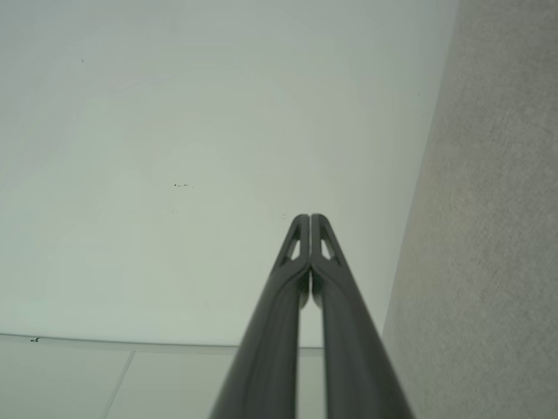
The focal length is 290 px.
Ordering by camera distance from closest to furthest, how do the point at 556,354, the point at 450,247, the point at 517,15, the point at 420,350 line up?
the point at 556,354 → the point at 517,15 → the point at 450,247 → the point at 420,350

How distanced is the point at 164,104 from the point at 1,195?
461 millimetres

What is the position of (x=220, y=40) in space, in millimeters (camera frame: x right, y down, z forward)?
(-99, -286, 480)

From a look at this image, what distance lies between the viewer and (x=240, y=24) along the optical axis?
0.467 metres

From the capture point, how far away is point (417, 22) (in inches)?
16.98

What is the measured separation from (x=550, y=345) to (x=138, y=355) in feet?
3.136

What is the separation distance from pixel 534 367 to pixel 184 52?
59.4cm

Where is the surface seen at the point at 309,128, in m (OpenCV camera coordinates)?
(0.057, -0.151, 0.522)

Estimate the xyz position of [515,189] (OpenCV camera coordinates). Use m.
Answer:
(0.157, -0.013, 0.171)

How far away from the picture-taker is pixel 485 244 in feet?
0.663

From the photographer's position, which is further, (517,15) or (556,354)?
(517,15)

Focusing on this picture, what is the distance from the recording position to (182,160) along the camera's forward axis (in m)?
0.579

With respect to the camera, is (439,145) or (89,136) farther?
(89,136)

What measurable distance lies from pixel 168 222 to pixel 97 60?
1.078ft

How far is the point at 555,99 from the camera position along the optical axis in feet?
0.454

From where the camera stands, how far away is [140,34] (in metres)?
0.490

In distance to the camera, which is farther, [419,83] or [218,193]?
[218,193]

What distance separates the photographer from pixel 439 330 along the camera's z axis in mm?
281

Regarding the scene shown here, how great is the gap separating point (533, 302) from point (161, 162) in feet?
1.965

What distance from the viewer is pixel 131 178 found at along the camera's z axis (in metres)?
0.607

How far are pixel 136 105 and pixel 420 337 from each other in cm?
60.1

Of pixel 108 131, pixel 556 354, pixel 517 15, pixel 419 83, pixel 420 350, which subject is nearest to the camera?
pixel 556 354

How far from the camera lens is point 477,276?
0.211 meters
